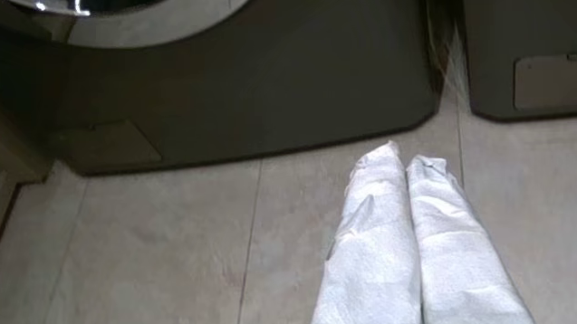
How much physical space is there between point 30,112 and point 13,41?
0.530ft

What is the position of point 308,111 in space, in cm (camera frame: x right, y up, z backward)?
(3.3, 7.6, -91.9)

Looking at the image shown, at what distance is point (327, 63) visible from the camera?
2.738 feet

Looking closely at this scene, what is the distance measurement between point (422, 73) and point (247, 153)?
32.2cm

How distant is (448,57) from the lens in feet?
3.290

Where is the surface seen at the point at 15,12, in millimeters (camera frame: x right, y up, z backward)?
(-326, 179, -765)

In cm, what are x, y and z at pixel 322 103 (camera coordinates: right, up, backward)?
(5.4, 8.7, -90.3)

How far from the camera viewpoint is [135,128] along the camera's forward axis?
97.6cm

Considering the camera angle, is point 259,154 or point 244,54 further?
point 259,154

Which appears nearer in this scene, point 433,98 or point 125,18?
point 125,18

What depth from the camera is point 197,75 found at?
2.828 ft

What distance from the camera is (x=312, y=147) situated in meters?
1.008

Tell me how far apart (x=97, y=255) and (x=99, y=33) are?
42.0cm

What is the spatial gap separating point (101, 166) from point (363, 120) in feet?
1.550

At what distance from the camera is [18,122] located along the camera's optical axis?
1003mm

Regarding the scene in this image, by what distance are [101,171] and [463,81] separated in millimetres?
651

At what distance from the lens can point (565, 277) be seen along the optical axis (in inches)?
29.68

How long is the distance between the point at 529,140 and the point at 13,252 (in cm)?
90.8

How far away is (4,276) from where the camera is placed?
1.077 metres

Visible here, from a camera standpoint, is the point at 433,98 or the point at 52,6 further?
the point at 433,98

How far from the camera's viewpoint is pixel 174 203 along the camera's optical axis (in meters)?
1.044
